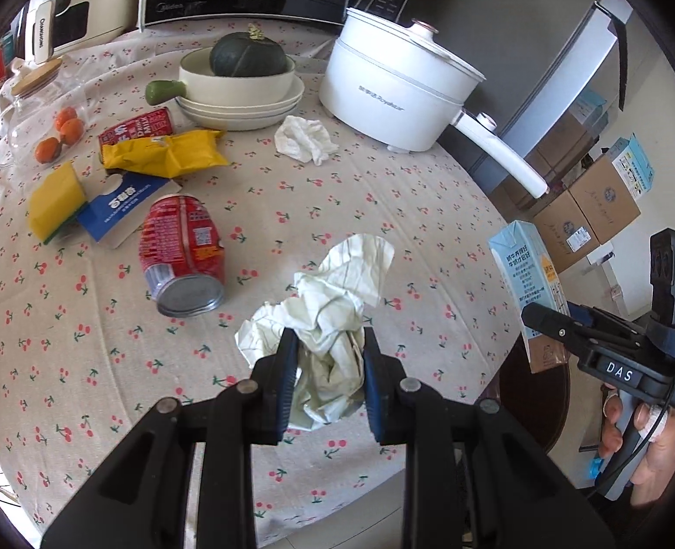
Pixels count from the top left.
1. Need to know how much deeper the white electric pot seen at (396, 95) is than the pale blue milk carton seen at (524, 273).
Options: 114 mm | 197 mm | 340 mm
114 mm
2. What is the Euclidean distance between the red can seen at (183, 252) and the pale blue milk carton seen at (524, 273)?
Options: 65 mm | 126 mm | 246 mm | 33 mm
246 mm
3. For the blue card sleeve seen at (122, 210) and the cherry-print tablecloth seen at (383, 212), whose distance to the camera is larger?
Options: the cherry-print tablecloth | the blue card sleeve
the cherry-print tablecloth
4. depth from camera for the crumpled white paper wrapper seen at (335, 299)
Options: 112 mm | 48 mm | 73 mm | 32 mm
112 mm
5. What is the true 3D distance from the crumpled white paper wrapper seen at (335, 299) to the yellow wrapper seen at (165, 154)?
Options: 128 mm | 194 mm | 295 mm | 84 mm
194 mm
